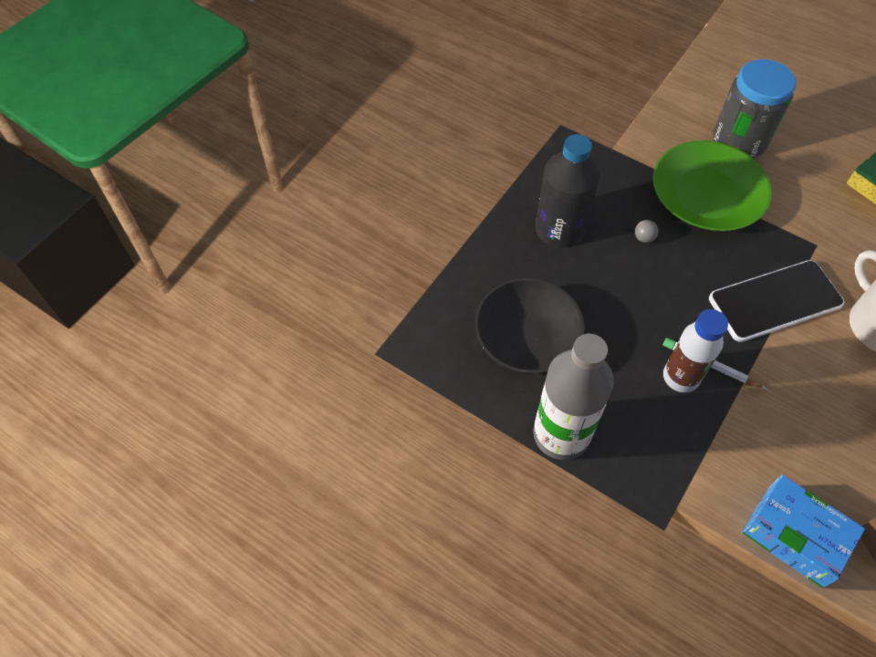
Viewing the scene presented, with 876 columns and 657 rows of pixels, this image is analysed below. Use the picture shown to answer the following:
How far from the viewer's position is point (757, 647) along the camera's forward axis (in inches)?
57.38

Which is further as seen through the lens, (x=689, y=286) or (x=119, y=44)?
(x=119, y=44)

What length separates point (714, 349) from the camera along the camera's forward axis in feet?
2.679

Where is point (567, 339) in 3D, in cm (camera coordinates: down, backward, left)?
(1.3, -91.3, -14.8)

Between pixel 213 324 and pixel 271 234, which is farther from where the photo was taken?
pixel 271 234

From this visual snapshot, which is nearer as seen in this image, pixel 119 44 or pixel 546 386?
pixel 546 386

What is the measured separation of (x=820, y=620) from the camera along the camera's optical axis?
1.481m

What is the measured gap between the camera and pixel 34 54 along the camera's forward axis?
158.7cm

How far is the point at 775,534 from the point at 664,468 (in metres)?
0.124

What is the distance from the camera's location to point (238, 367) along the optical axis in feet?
5.745

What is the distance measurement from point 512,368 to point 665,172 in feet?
1.202

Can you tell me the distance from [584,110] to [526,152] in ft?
0.728

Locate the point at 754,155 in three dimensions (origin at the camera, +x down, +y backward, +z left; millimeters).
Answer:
(-229, -1057, -419)

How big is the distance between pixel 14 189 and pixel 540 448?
1.351m

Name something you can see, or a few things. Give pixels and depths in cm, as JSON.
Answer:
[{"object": "box", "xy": [803, 531], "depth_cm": 77.7}, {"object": "bottle", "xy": [568, 193], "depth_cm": 90.5}]

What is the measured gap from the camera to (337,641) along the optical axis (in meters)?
1.466

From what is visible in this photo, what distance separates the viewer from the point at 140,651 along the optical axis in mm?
1458

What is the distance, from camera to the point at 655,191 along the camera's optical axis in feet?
3.317
